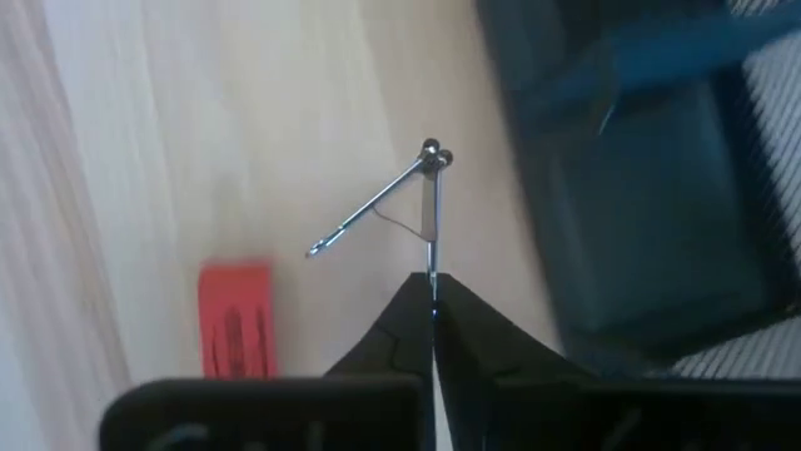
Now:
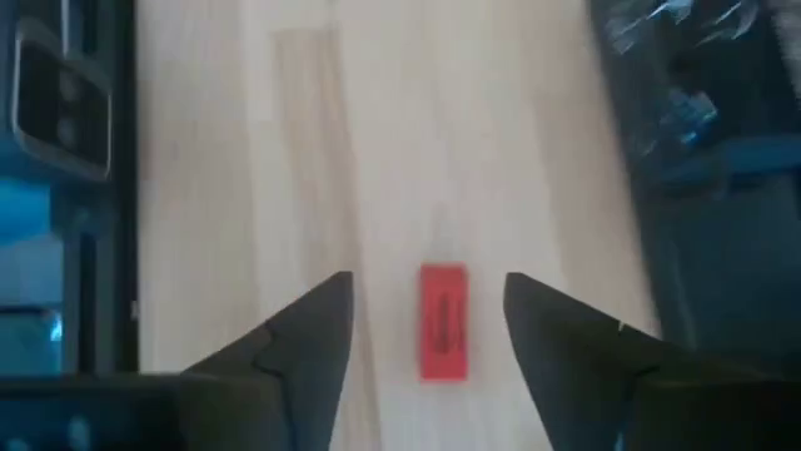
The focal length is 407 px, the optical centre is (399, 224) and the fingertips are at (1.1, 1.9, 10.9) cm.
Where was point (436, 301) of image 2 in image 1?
[221, 319]
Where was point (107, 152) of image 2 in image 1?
out of view
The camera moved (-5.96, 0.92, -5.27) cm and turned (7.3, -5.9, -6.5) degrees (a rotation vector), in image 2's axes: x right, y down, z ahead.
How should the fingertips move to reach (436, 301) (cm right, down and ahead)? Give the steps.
In image 1: (221, 319)
Lens distortion: small
With the camera's turn undone = (221, 319) rotated by (-7.3, 5.9, 6.5) degrees = (251, 352)
Parallax in x = 251 − 436 = -185 px
Pixels from centre = 251 − 399 = -148 px
Depth = (focal length × move right − pixels from centre × move ahead) / parallax = (407 × (-5.96) − (-148) × (-5.27)) / (-185) = (-2425.72 − 779.96) / (-185) = -3205.68 / (-185) = 17.3 cm
Right of the camera = (x − centre x) × depth / focal length = (436 − 399) × 17.3 / 407 = 1.6 cm
Down from the camera = (y − centre y) × depth / focal length = (301 − 224) × 17.3 / 407 = 3.3 cm
From the fingertips = (right, down, depth) − fingertips = (1.6, 3.3, 17.3) − (1.1, 1.9, 10.9) = (0.5, 1.4, 6.4) cm
Between the fingers? no
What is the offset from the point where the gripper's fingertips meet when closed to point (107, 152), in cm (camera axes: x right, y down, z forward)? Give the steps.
In image 1: out of view, so can't triangulate
Depth ≈ 15.9 cm
Right of the camera ≈ -11.6 cm
Down from the camera ≈ -2.9 cm
From the fingertips = (right, down, depth) − fingertips = (-11.6, -2.9, 15.9) − (1.1, 1.9, 10.9) = (-12.7, -4.8, 5.0) cm
Between the fingers? no
